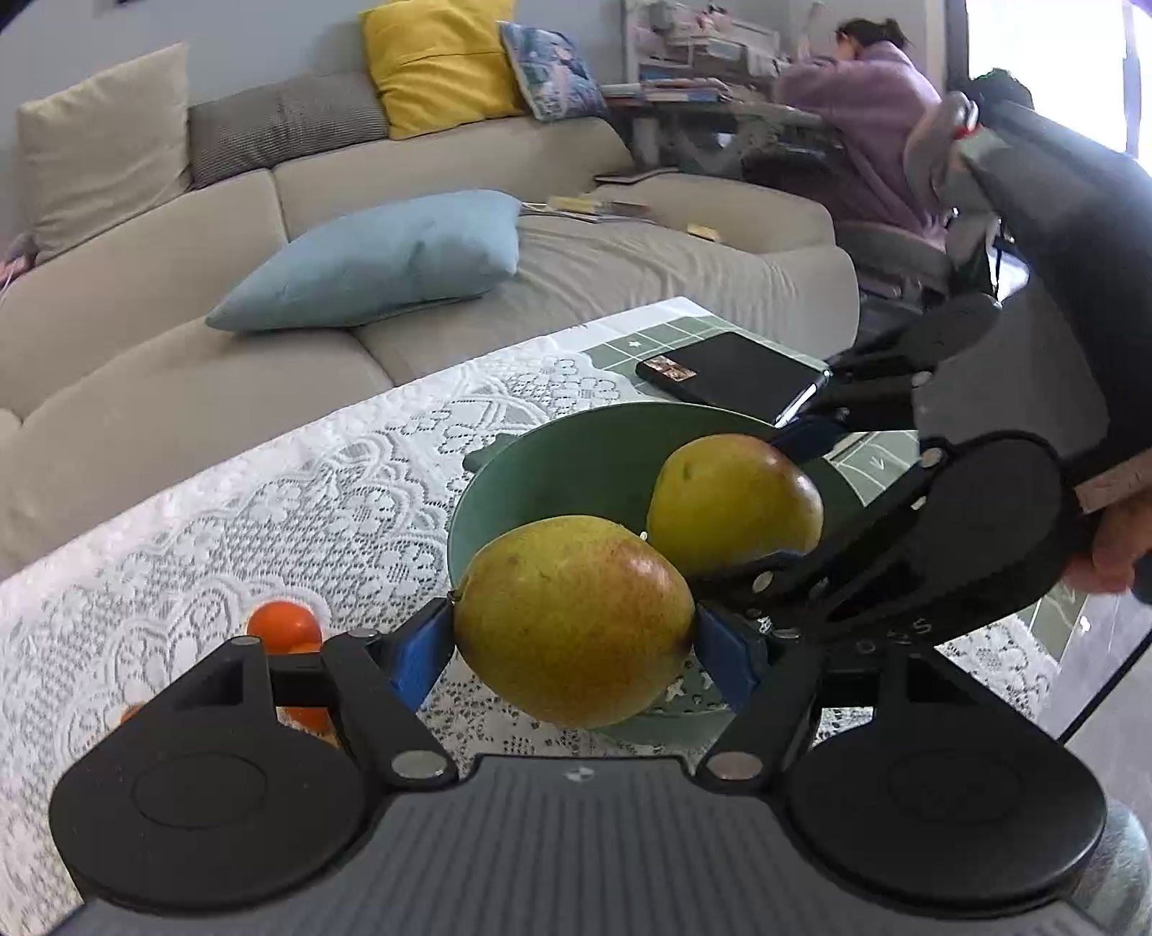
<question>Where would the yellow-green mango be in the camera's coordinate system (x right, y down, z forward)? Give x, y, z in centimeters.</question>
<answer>(-0.2, 3.2, 12.2)</answer>
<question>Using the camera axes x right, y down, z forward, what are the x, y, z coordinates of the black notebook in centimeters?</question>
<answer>(14.6, -9.9, 48.3)</answer>
